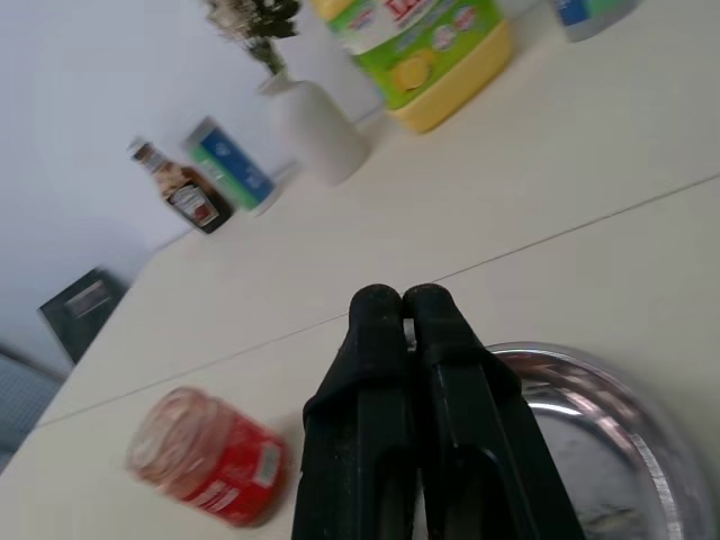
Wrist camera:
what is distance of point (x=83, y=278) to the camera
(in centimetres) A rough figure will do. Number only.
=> 109
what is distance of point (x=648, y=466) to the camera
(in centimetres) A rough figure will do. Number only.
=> 15
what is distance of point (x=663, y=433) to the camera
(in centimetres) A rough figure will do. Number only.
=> 15
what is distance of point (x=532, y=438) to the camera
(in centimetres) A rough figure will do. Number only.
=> 6
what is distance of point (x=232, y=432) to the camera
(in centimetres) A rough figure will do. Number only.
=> 26
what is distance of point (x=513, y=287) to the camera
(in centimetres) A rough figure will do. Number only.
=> 27
